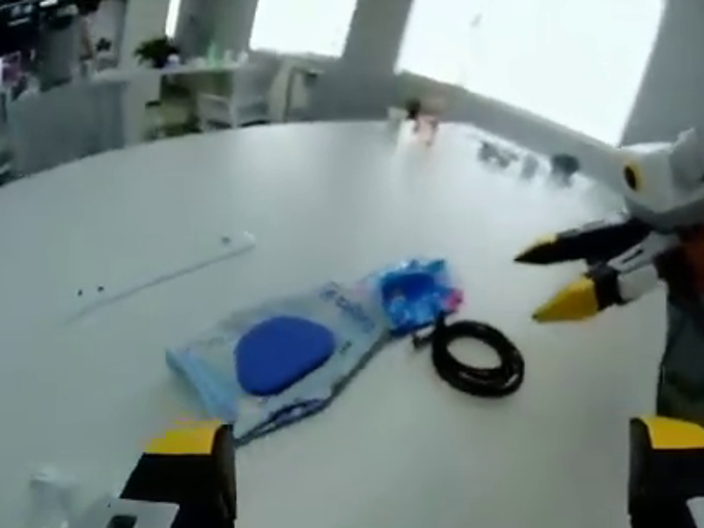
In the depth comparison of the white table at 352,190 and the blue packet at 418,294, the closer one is the blue packet.
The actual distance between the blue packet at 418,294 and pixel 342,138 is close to 29.7 inches.
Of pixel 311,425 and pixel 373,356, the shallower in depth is pixel 311,425.
